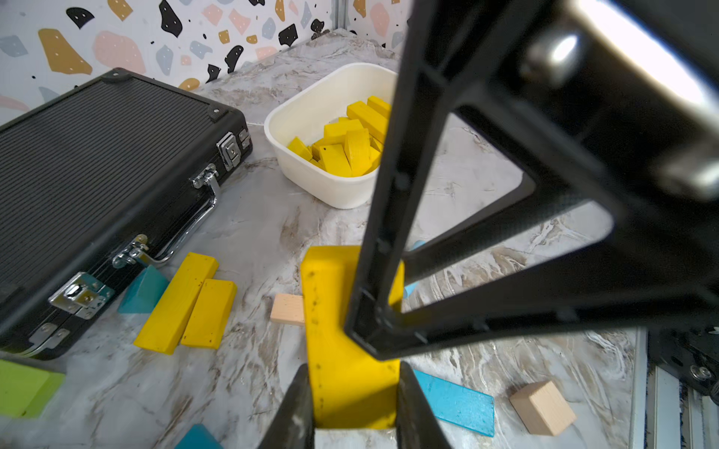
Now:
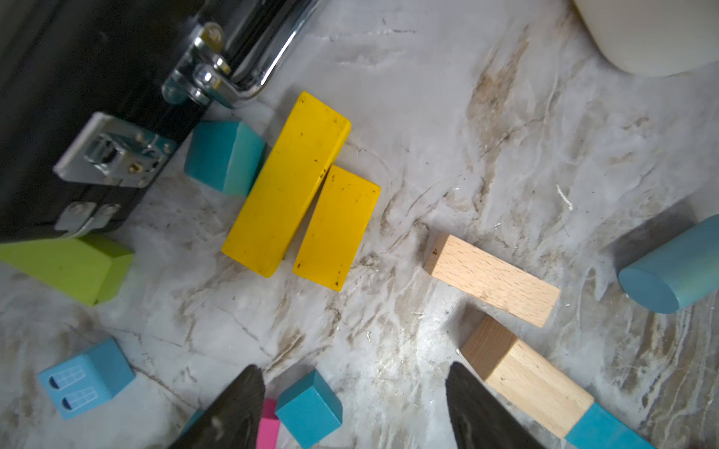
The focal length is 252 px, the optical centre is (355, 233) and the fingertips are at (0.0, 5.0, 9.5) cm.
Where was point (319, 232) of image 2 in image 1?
[198, 314]
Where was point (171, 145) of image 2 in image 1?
[111, 293]
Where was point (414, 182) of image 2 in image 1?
[258, 278]
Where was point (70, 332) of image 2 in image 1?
out of view
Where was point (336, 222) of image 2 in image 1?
[208, 305]
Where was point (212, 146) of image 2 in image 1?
[136, 291]
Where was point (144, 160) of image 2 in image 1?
[95, 295]
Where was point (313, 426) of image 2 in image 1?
out of view
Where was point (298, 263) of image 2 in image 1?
[184, 336]
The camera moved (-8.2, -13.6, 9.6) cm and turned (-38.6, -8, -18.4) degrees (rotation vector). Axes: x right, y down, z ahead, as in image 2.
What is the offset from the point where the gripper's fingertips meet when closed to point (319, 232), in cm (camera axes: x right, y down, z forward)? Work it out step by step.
In image 1: (198, 314)
Lens distortion: small
Corrected for the turn = (198, 314) rotated by (38.6, 8, 18.4) degrees = (244, 90)
Disparity in y = 90 - 232 = -142 px
Pixels from centre = 90 - 233 = -143 px
Depth = (focal length × move down - pixels from centre × move ahead) / disparity = (252 × (-13.6) - (-143) × 9.6) / (-142) = (-3427.2 - (-1372.8)) / (-142) = -2054.4 / (-142) = 14.5 cm
Right of the camera = (x - centre x) × depth / focal length = (319 - 355) × 14.5 / 252 = -2.1 cm
Down from the camera = (y - centre y) × depth / focal length = (232 - 233) × 14.5 / 252 = -0.1 cm
From the fingertips = (right, down, depth) - fingertips = (-2.1, -0.1, 14.5) - (0.0, 5.0, 9.5) = (-2.1, -5.1, 5.0) cm
Is that point where the fingertips would close? no
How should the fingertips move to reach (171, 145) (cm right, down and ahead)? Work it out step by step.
In image 1: (111, 293)
Lens distortion: small, but non-square pixels can throw off triangulation
Estimated depth ≈ 12.2 cm
Right of the camera ≈ -8.9 cm
Down from the camera ≈ -4.0 cm
From the fingertips = (right, down, depth) - fingertips = (-8.9, -4.0, 12.2) - (0.0, 5.0, 9.5) = (-8.9, -9.0, 2.7) cm
Is that point where the fingertips would close? no
